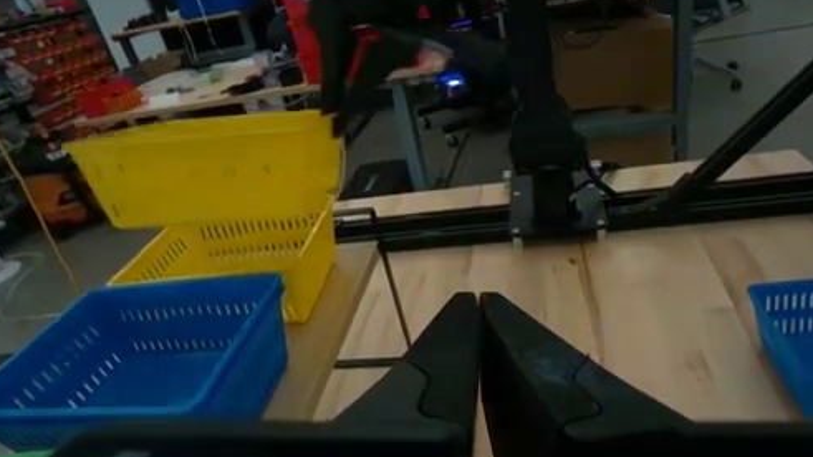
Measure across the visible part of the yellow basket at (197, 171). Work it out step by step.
Real span ≈ 17.0 cm
Edges: (87, 178), (340, 161)
Span in pixels = √((340 - 87)² + (178 - 161)²) = 254 px
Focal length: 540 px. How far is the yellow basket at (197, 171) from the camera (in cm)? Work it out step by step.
Depth = focal length × real span / span in pixels = 540 × 17.0 / 254 = 36.1 cm
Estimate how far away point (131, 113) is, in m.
2.543
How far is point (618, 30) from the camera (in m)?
2.352
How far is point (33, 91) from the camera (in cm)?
371.5
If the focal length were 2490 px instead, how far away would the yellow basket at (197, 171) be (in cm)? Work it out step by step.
Depth = focal length × real span / span in pixels = 2490 × 17.0 / 254 = 166.7 cm
